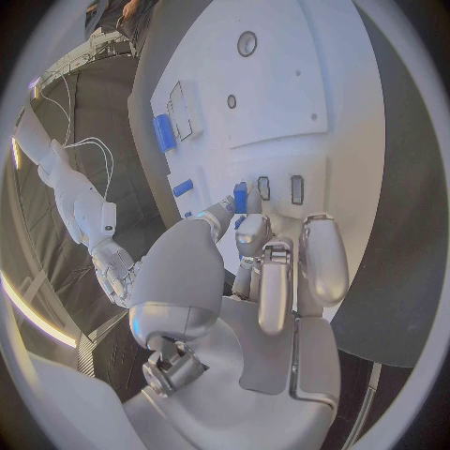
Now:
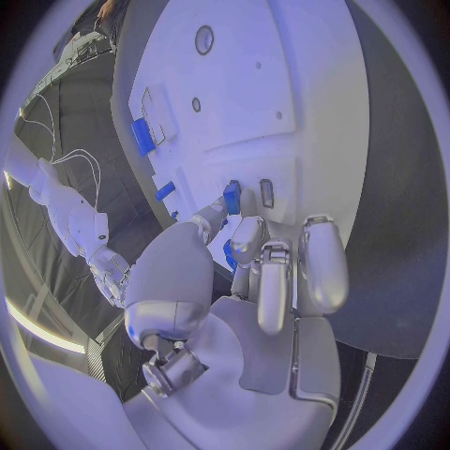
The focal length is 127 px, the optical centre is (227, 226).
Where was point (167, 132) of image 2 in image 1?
[194, 127]
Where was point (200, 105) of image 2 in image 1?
[235, 102]
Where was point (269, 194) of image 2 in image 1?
[299, 190]
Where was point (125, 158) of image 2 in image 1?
[136, 160]
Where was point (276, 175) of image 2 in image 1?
[307, 172]
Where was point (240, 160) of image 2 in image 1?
[271, 157]
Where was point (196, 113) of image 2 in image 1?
[230, 110]
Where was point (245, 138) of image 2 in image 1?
[279, 135]
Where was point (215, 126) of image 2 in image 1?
[249, 122]
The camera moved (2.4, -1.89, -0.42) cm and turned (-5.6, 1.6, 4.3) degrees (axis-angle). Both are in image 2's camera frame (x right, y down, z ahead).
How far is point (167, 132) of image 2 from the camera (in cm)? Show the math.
Same point in image 1: (194, 127)
Lens distortion: too large to triangulate
Depth ≈ 14.7 cm
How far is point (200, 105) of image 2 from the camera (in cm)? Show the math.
Same point in image 1: (235, 102)
Lens distortion: too large to triangulate
Depth ≈ 10.4 cm
